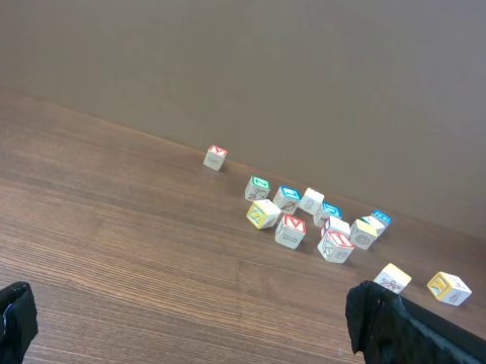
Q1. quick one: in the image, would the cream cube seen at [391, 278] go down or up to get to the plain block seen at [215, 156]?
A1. up

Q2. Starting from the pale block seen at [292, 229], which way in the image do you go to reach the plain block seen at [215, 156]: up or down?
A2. up

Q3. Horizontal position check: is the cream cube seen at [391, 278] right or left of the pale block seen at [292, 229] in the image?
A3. right

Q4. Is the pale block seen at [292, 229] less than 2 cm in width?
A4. no

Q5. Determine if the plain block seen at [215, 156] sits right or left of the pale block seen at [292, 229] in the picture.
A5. left

